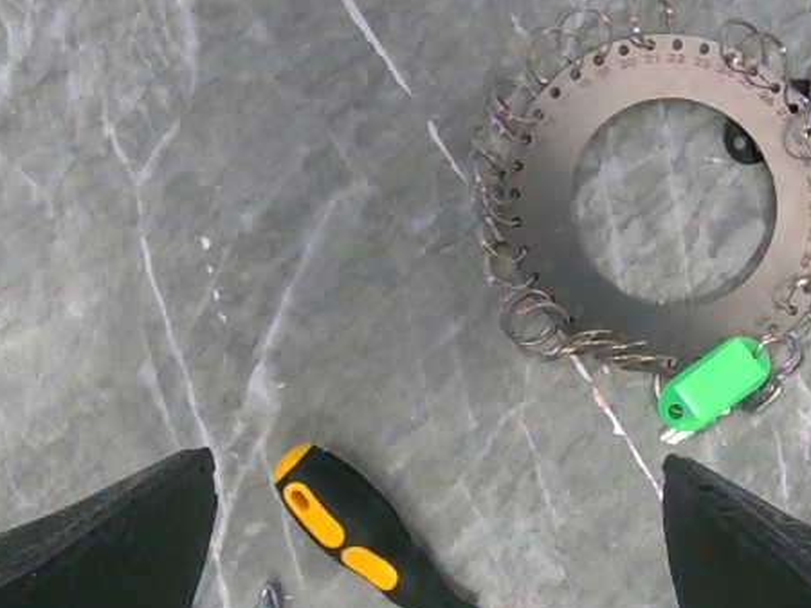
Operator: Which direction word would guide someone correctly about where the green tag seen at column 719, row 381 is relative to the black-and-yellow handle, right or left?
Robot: right
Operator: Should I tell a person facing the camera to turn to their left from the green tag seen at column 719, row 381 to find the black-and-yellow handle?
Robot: no
